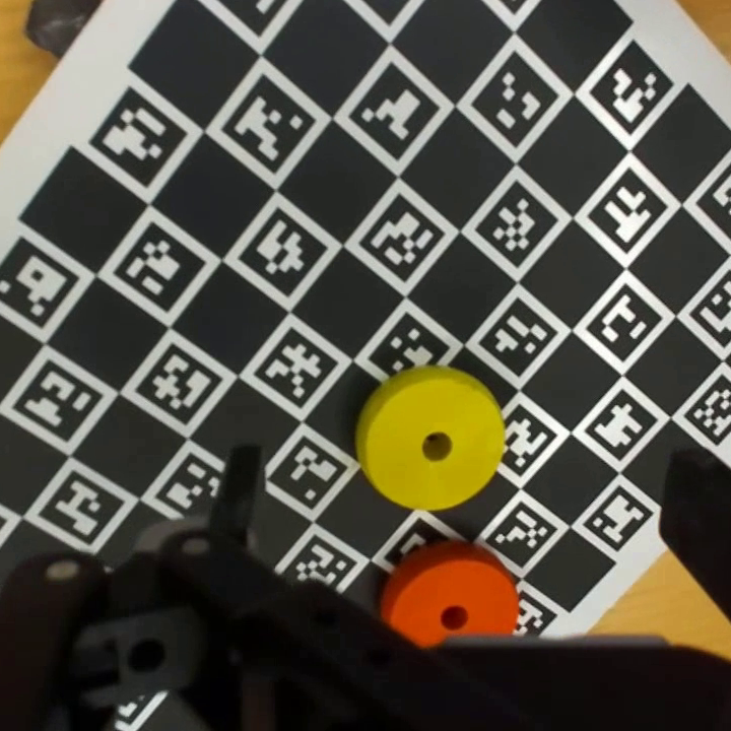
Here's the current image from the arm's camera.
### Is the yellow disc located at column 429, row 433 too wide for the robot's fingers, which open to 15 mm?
yep

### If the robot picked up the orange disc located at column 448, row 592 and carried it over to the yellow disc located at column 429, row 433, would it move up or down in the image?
up

